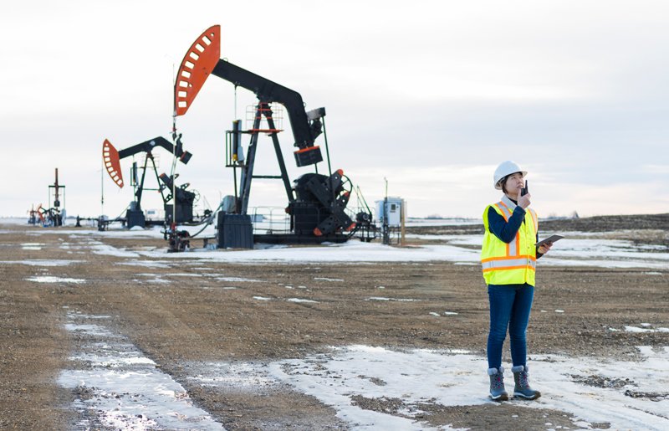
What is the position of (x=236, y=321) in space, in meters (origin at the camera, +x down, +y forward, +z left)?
(1.34, 11.12, 1.24)

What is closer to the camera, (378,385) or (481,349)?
(378,385)

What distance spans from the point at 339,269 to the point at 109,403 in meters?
14.9

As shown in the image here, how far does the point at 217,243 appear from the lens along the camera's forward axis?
3000 cm

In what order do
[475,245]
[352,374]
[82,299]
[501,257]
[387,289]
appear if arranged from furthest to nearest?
[475,245] → [387,289] → [82,299] → [352,374] → [501,257]

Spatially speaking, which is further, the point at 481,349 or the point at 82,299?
the point at 82,299

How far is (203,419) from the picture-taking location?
18.9 feet

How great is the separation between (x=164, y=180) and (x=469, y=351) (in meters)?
53.1

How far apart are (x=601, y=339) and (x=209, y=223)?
85.1ft

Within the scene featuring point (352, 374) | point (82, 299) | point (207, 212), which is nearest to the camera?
point (352, 374)

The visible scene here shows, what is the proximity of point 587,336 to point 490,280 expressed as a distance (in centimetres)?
426

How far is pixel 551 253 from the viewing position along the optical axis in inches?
1114

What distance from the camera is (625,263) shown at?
79.4ft

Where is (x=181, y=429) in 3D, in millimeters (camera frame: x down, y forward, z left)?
(1330, 5453, 953)

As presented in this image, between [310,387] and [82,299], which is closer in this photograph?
[310,387]

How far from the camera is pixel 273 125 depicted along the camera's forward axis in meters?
31.2

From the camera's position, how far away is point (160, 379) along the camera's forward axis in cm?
713

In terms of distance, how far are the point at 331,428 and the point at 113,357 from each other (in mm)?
3392

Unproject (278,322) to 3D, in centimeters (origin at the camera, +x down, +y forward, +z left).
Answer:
(135, 1109, 70)

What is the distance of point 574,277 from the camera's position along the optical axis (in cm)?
1906

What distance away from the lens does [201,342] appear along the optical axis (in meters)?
9.30

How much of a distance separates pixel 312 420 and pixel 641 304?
933 cm

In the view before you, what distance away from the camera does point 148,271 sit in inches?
793
